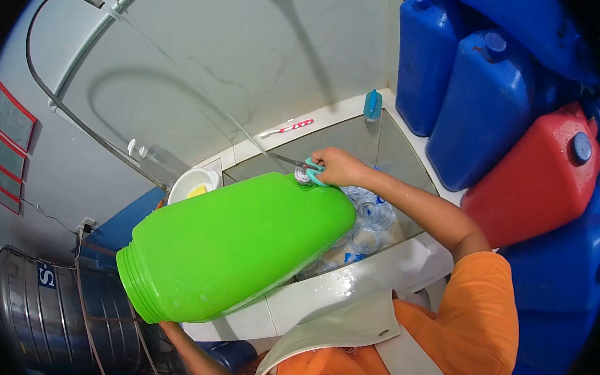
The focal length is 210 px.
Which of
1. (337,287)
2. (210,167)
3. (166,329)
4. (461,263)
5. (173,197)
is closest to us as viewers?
(461,263)

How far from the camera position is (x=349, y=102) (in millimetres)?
681

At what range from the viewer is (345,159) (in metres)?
0.34

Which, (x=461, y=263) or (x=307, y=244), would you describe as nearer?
(x=461, y=263)

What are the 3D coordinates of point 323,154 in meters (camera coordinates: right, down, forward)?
(0.042, -0.060, 0.374)

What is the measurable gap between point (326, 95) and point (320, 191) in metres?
0.43

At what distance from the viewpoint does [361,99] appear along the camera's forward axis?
678 mm

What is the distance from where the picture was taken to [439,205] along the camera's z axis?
10.76 inches

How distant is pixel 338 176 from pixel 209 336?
59.9 cm

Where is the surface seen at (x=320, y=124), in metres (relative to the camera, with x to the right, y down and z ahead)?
(0.065, -0.203, 0.656)

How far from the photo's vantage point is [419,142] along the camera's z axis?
54.6cm

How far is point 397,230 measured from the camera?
85.9 cm

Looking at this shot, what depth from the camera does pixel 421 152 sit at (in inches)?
21.17

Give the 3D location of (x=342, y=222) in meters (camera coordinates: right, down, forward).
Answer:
(0.078, 0.065, 0.380)

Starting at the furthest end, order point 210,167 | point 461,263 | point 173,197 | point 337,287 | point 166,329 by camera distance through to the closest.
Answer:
point 210,167
point 173,197
point 337,287
point 166,329
point 461,263

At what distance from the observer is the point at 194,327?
49.8cm

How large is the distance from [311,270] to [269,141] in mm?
560

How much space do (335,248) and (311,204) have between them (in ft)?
2.00

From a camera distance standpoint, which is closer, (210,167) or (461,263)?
(461,263)

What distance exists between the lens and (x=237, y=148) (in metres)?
0.71

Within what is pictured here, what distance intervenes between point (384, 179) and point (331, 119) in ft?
1.33

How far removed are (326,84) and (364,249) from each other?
66.6cm

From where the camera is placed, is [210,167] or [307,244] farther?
[210,167]
